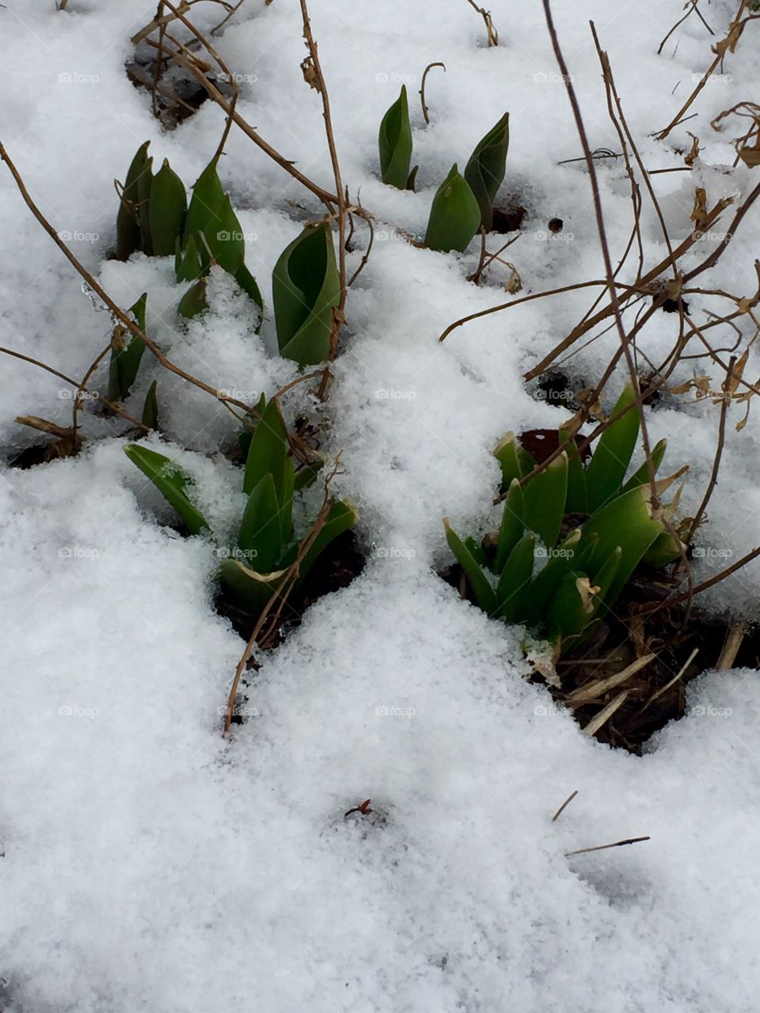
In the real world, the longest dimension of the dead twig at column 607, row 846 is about 0.047 m.
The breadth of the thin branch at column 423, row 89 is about 0.003 m.
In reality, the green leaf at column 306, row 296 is 0.043 m wide.
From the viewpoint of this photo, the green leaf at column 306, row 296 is 0.864 m away.
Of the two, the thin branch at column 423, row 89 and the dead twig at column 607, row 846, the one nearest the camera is the dead twig.
